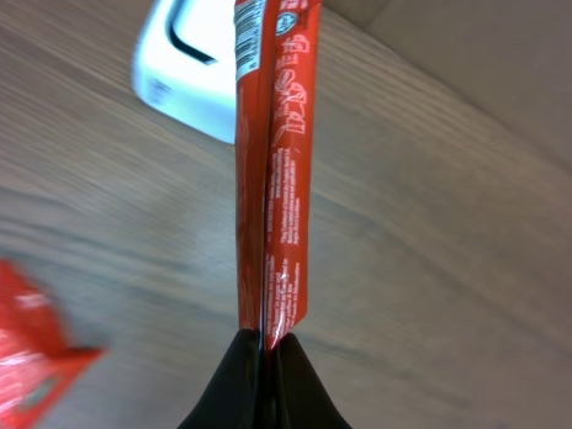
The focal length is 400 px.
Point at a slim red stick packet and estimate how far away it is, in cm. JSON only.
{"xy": [276, 20], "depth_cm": 9.4}
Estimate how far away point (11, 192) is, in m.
0.280
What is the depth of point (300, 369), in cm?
7.2
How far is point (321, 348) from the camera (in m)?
0.315
